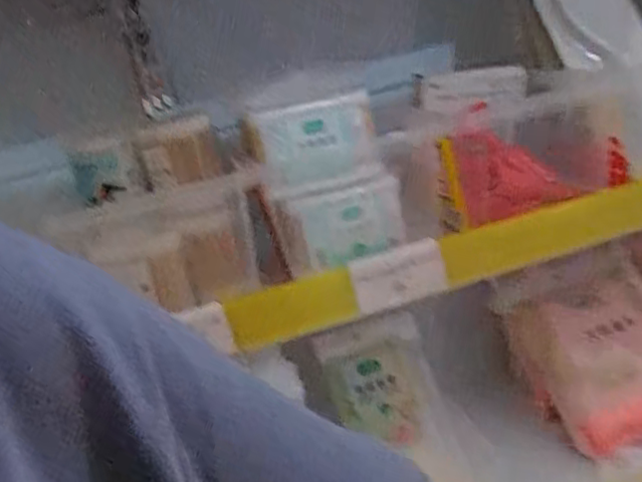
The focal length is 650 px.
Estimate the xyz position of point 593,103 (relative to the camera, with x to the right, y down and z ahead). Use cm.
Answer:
(25.5, -12.9, 61.3)

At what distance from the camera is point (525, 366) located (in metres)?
0.82

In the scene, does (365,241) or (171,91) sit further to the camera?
(171,91)

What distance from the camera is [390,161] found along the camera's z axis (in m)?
0.55

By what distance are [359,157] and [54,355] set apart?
0.40 m

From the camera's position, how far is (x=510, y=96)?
2.018ft

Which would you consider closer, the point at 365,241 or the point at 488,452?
the point at 365,241

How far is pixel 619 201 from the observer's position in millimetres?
585

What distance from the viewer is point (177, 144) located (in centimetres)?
54.3

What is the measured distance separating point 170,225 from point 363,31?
264 millimetres

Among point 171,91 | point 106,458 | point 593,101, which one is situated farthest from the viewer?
point 171,91

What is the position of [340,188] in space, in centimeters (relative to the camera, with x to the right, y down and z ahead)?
(1.6, -4.3, 54.1)

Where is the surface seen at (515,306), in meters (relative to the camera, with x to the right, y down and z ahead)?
(0.244, 0.082, 0.824)

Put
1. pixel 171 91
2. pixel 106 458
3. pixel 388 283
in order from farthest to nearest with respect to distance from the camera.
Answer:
pixel 171 91 → pixel 388 283 → pixel 106 458

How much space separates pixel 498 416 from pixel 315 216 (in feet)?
1.30

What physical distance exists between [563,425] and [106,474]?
0.72m

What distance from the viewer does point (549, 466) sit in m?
0.72

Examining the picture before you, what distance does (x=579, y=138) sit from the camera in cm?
63.3

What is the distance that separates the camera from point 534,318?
82.1 centimetres

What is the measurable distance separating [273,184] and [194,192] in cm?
6.5

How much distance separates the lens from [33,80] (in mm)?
587

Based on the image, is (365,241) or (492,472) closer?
(365,241)

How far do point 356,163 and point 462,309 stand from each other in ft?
1.16
